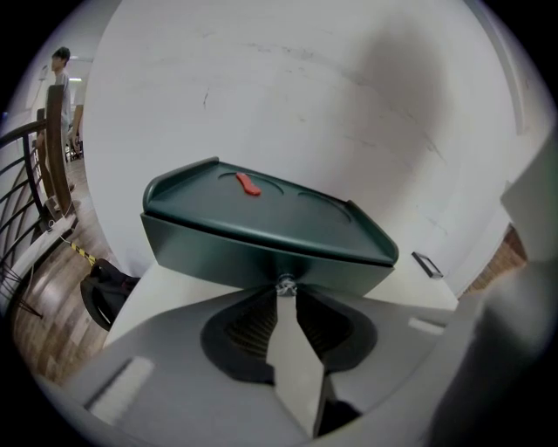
Query: How far from the camera would you say the small knob near (x=283, y=284) is?
[A] 10 centimetres
[B] 20 centimetres
Result: A
Query: How far from the camera would you say the point at (x=265, y=166) is?
[A] 48 centimetres
[B] 20 centimetres
[C] 13 centimetres
[D] 31 centimetres
Result: B
Query: How far from the camera would you say the point at (x=336, y=246) is?
[A] 5 centimetres
[B] 7 centimetres
[C] 16 centimetres
[D] 11 centimetres
Result: D
Query: How far from the camera would you say the point at (x=340, y=230) is?
[A] 56 centimetres
[B] 27 centimetres
[C] 6 centimetres
[D] 13 centimetres
Result: D
Query: How far from the camera would you say the point at (x=283, y=280) is?
[A] 5 centimetres
[B] 10 centimetres
Result: B
Query: How far from the camera would you say the point at (x=370, y=272) is?
[A] 6 centimetres
[B] 12 centimetres
[C] 21 centimetres
Result: B
